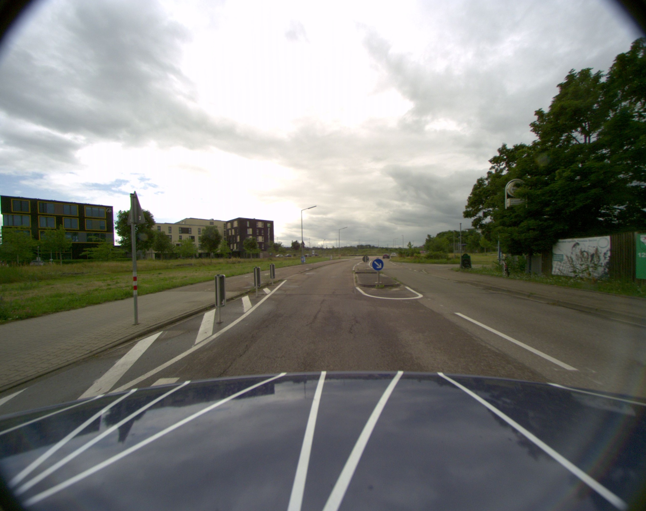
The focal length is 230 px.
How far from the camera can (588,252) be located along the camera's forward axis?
9276 millimetres

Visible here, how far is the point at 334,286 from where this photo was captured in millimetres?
11952

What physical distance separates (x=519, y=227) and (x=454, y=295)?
25.4 feet

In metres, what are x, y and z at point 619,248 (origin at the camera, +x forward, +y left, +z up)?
(8.16, -10.64, 0.34)

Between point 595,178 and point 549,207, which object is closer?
point 595,178

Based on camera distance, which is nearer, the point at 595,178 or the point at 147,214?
the point at 595,178

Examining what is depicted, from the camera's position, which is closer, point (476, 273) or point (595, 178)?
point (595, 178)

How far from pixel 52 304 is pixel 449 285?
54.4 feet

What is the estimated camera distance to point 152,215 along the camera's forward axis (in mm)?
25704

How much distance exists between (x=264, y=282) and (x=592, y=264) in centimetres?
1400

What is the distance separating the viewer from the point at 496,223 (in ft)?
46.2

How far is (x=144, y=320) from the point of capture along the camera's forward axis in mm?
5933

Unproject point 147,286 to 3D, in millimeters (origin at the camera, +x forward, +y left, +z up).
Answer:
(12461, 9710, -1542)

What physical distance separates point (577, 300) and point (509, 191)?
283 inches

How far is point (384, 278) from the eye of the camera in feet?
51.0

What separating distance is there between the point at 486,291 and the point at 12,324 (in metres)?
15.4

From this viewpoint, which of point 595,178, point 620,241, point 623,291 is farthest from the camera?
point 595,178

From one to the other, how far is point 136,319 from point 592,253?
16.2m

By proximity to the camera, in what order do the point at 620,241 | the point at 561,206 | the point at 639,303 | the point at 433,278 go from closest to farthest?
1. the point at 639,303
2. the point at 620,241
3. the point at 561,206
4. the point at 433,278

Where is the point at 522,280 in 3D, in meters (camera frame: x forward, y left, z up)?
(11.38, -9.96, -1.10)

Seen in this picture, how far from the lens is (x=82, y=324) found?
571 centimetres

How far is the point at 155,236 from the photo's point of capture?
25641mm

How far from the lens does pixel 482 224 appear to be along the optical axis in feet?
72.8
